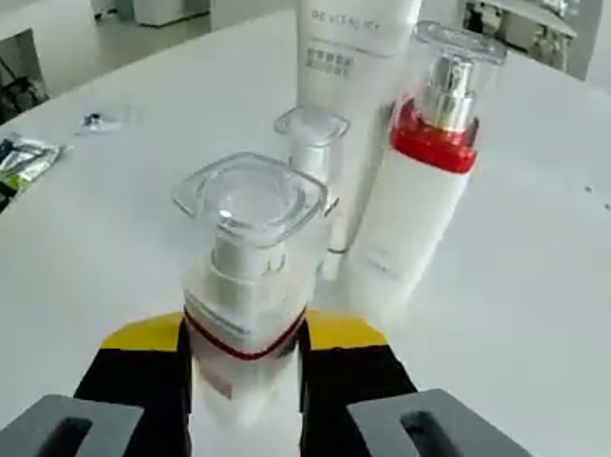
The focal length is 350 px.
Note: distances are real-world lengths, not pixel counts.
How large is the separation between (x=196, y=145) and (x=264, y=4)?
2.593 meters

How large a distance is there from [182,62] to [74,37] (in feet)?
5.141

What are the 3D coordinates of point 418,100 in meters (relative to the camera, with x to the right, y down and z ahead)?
(0.046, -0.048, 0.128)

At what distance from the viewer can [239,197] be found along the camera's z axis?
7.6 centimetres

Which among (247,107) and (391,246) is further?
(247,107)

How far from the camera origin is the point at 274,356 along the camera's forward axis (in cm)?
10.0

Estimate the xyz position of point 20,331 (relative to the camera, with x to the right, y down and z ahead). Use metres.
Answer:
(-0.181, 0.080, 0.172)

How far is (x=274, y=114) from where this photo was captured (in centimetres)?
38.2

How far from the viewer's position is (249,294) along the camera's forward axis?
0.078m

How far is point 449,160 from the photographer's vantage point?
0.125m

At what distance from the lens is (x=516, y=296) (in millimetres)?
235

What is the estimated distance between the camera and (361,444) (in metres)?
0.058

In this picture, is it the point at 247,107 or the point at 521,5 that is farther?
the point at 521,5

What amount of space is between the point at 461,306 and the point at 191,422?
0.184m

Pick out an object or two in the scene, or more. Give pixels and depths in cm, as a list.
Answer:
- tube [349,85]: 13.9 cm

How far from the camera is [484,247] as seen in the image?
267mm

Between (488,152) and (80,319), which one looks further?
(488,152)

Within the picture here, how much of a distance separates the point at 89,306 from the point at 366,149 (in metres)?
0.195
